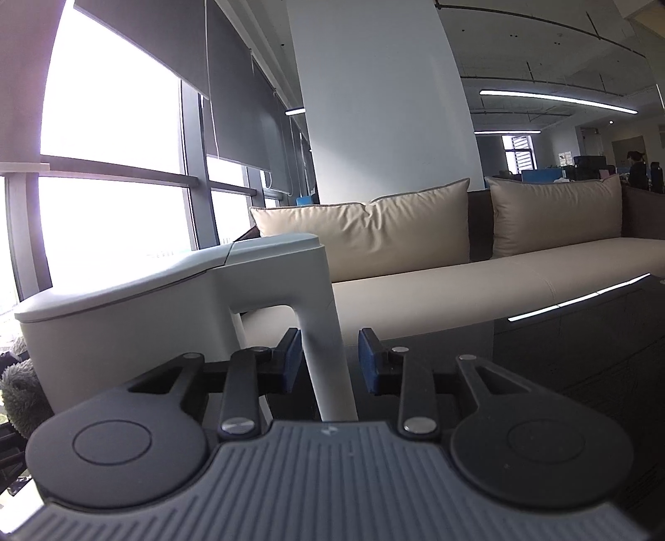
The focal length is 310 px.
I'm checking: the sofa at 477,287 further than 1.5 ft from the camera?
yes

At what distance from the camera does the pillar at 382,104 appear? (in feet)
Roughly 6.2 ft.

Please tell me the depth of the spot at 307,64 as seen from the camera. (in feet)
6.0 ft, roughly.

Say the depth of the spot at 99,202. (in feet)
It's about 4.0 ft away.

What depth would a depth sensor at the camera report for the spot at 242,205? (in feet)
It's roughly 11.6 ft from the lens.

Guess how far the spot at 367,262 is from the lens. (in feet)
Close to 4.3 ft.

Let me know the depth of the spot at 167,93. (in feet)
The depth is 6.4 ft.

how far apart the sofa at 477,287 and the pillar at 382,104
(in feet)
Around 5.0 ft, point to point.

